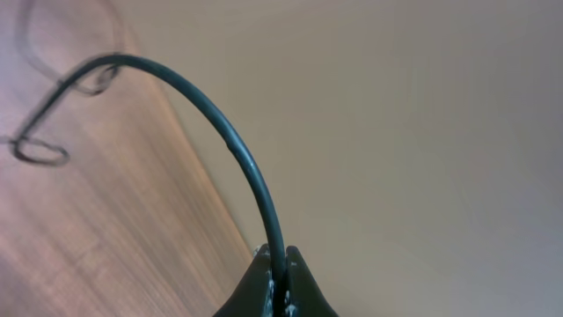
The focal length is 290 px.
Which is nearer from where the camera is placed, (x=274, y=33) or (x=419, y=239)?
(x=274, y=33)

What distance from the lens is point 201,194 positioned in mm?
682

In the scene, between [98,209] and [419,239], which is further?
[419,239]

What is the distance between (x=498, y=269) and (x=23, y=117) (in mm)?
856

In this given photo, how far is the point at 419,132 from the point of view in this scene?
475 mm

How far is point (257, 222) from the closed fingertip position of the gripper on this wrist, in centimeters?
64.6

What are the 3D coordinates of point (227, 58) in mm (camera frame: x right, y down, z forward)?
(-104, -193, 545)

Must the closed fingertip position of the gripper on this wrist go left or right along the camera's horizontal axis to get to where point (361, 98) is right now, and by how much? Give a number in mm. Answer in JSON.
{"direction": "right", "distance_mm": 137}

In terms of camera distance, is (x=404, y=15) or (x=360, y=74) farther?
(x=360, y=74)

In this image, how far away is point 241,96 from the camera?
1.880 ft

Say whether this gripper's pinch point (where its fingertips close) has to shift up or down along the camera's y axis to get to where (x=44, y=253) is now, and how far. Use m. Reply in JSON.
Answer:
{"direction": "down", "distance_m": 0.101}

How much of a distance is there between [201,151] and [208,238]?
0.20m

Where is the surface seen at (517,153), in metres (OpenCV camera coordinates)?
(0.365, -0.009, 0.437)

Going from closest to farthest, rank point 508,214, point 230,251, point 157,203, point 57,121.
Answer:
point 57,121, point 508,214, point 157,203, point 230,251

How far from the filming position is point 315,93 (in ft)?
1.68

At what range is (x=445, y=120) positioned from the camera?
0.45 meters

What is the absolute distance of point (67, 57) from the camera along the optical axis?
1.596ft

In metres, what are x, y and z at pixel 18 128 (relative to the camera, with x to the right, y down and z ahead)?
(-0.382, -0.045, 0.410)

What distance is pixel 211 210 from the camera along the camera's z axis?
0.70 metres

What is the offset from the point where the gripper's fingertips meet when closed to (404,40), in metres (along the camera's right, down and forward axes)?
(0.182, -0.209, 0.325)

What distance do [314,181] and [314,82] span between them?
0.686 feet

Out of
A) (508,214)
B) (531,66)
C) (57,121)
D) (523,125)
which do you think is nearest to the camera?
(531,66)

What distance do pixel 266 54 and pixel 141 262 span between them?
17.46 inches

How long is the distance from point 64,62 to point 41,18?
7.2 cm

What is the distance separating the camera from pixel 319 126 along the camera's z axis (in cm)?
53.9

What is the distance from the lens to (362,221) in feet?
1.99

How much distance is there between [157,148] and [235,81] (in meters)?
0.22
